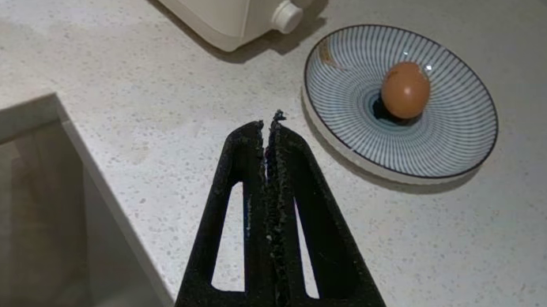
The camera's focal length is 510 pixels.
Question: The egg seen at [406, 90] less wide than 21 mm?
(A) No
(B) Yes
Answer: A

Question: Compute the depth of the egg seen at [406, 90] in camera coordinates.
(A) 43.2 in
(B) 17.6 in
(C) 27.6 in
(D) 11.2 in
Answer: B

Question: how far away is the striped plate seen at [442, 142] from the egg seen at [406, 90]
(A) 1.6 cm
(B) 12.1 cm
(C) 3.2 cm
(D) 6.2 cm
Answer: D

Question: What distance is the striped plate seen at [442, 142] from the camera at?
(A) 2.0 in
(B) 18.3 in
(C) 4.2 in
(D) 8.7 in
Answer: B

